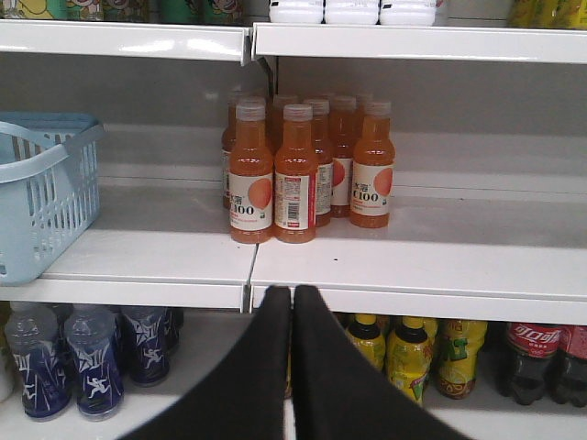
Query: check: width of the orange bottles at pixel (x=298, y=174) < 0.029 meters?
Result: no
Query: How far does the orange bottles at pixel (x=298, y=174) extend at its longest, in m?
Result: It comes to about 0.200 meters.
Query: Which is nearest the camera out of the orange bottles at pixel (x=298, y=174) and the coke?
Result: Looks like the orange bottles.
